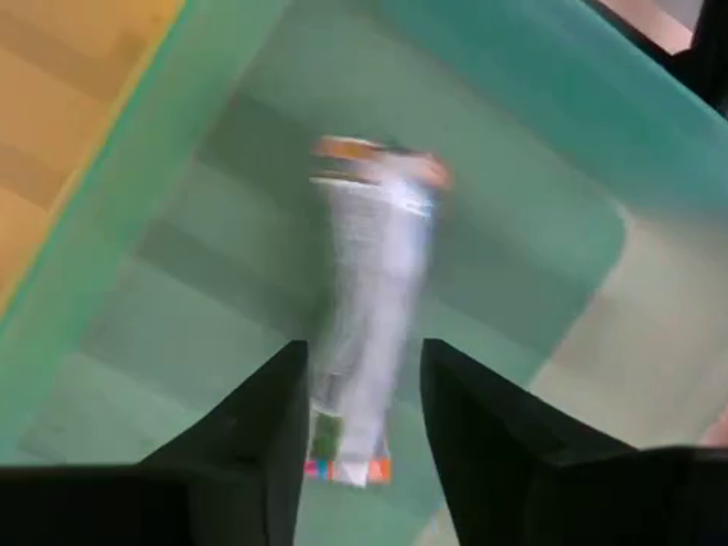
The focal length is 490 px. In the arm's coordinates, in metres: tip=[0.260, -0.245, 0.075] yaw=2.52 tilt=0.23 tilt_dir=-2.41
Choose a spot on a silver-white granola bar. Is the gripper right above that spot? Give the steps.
Silver-white granola bar: at (369, 260)
Going straight down, the gripper lands at: (342, 309)
Offset right in the image ≈ 0.008 m
Offset up in the image ≈ 0.017 m
Image right, in the arm's axes = (cos(yaw), sin(yaw)) = (cos(2.52), sin(2.52)) = (-0.813, 0.582)
Image up, in the arm's axes = (-sin(yaw), cos(yaw)) = (-0.582, -0.813)
Move = offset right × image right + offset up × image up = 0.008 × (-0.813, 0.582) + 0.017 × (-0.582, -0.813) = (-0.016, -0.009) m
Target = tip + move = (0.260, -0.245) + (-0.016, -0.009) = (0.244, -0.254) m
Distance to move = √((-0.016)² + (-0.009)²) = 0.018 m
Lined up (within 0.02 m)? 0.018 < 0.02, so yes
